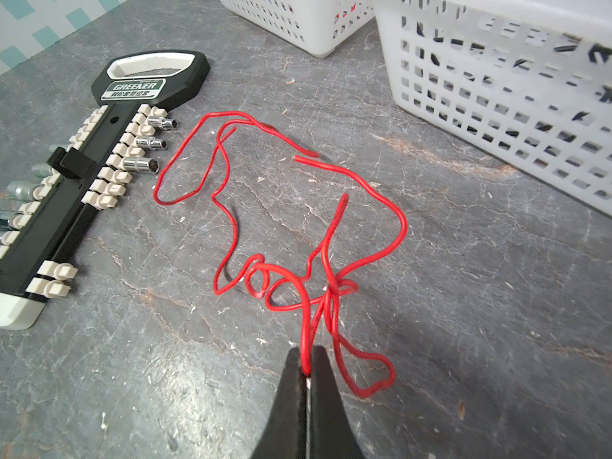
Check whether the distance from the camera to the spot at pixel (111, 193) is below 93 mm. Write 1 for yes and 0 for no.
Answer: 0
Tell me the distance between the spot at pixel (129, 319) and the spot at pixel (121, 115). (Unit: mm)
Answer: Approx. 189 mm
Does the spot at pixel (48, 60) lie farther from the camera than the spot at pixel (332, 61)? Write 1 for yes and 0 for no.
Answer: 1
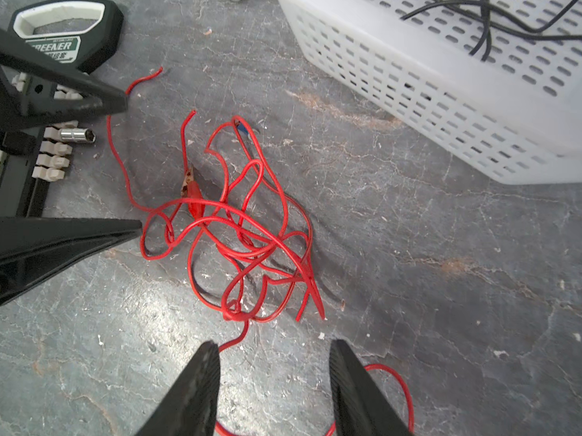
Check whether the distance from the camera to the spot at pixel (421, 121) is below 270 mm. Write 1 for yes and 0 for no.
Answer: 1
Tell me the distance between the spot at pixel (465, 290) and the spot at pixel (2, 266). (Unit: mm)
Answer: Approx. 267 mm
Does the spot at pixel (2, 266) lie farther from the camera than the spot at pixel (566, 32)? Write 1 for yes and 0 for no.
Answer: 0
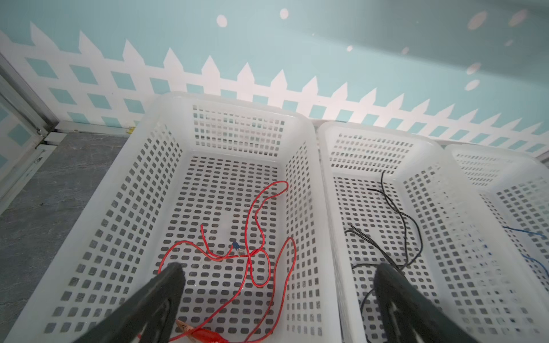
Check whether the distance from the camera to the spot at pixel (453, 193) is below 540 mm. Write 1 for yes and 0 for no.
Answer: 1
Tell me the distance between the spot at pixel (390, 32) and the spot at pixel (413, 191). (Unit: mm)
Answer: Approx. 289 mm
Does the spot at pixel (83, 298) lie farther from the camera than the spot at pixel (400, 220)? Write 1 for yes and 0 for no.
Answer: 0
